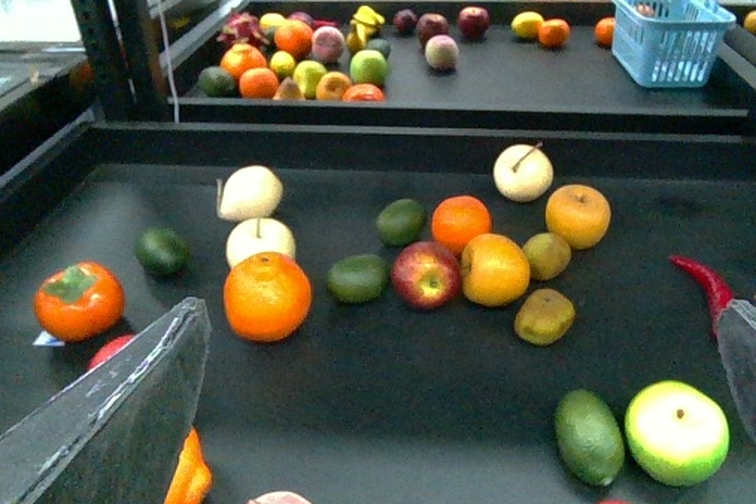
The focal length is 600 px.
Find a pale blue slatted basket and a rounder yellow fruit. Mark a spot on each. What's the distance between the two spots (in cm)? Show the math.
Pale blue slatted basket: pixel (667, 48), depth: about 131.8 cm
Rounder yellow fruit: pixel (494, 264), depth: about 68.7 cm
Difference in the image plane: about 62.2 cm
Depth difference = 131.8 - 68.7 = 63.1 cm
Straight-line distance = sqrt(difference in the image plane^2 + depth difference^2) = sqrt(62.2^2 + 63.1^2) = 88.6 cm
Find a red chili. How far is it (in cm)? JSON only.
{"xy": [719, 294], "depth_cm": 70.0}
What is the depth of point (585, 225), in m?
0.789
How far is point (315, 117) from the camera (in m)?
1.089
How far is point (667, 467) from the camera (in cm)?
50.2
